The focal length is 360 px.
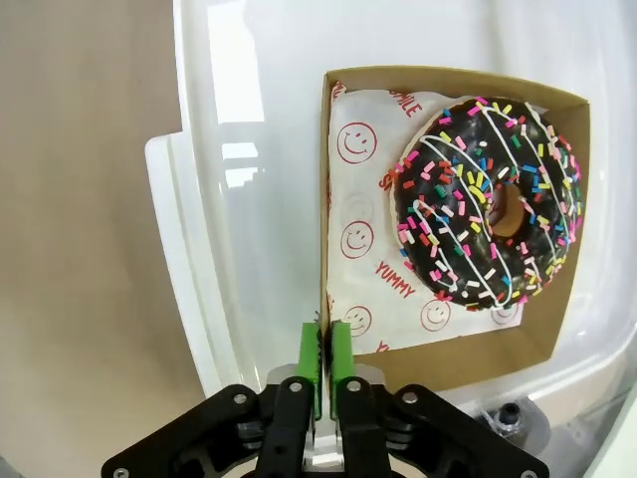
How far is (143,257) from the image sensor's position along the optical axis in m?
0.164

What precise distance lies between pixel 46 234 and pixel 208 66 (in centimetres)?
12.2

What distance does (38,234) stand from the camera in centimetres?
15.2

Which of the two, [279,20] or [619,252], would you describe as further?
[619,252]

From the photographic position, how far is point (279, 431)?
8.8cm

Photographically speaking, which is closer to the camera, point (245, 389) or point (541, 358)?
point (245, 389)

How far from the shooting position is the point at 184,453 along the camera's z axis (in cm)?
8.2

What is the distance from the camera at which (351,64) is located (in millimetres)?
144

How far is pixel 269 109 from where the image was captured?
14.5 centimetres

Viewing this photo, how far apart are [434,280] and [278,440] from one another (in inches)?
3.62

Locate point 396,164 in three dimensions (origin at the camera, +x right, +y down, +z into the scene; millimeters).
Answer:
(33, -35, 148)

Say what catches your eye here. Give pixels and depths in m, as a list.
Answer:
- sprinkled donut (448,210): 0.131 m
- cardboard tray (453,84): 0.131 m

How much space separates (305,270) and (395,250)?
0.148ft

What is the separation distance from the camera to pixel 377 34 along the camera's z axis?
14.1cm

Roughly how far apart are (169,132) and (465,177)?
5.01 inches

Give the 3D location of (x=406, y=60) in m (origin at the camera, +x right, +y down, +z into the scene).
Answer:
(0.040, -0.085, 0.146)

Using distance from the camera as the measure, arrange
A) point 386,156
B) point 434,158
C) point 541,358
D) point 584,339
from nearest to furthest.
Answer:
point 434,158 < point 386,156 < point 541,358 < point 584,339

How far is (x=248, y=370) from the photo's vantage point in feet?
0.576
